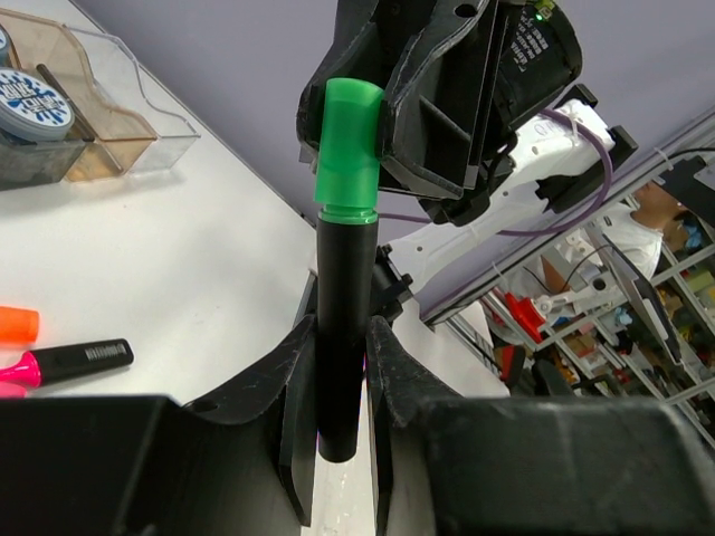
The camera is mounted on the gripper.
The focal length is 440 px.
Measured along its longest side, the green cap located at (349, 166) is about 3.7cm.
The green cap located at (349, 166) is roughly 1.5cm across.
Taking depth into account, the green cap located at (349, 166) and the orange cap located at (18, 323) are 31.2cm apart.
Comparing the green cap located at (349, 166) and the pink highlighter located at (50, 365), the smaller distance from the camera belongs to the green cap.
